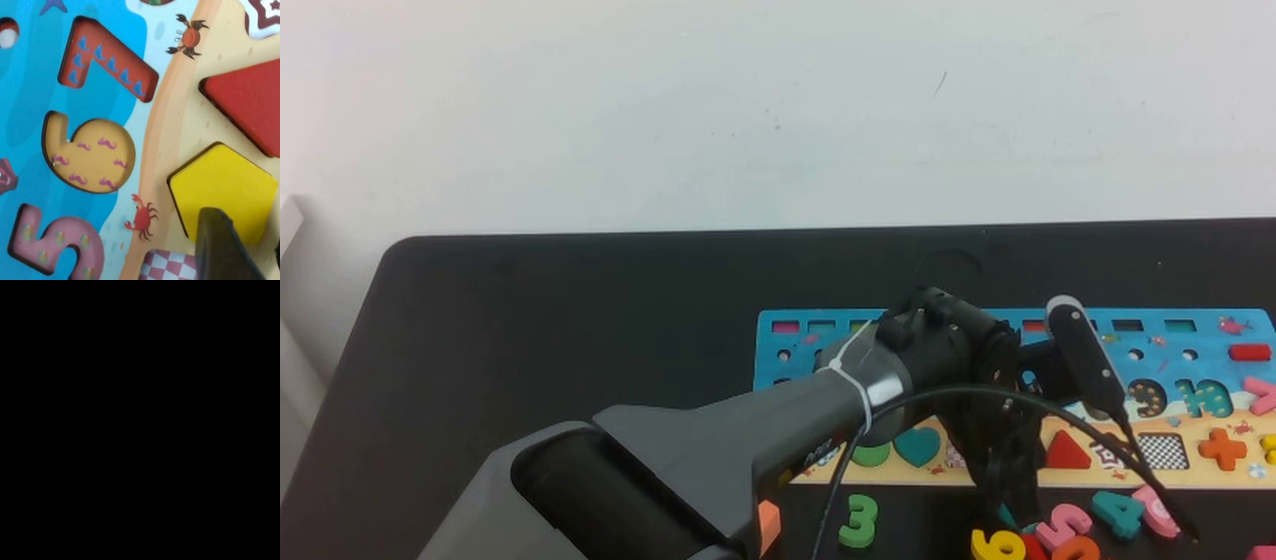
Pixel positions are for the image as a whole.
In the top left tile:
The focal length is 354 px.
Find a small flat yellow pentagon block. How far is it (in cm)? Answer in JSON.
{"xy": [224, 193], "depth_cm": 12.7}
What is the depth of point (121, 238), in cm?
13.5
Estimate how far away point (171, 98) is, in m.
0.133
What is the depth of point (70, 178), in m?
0.142
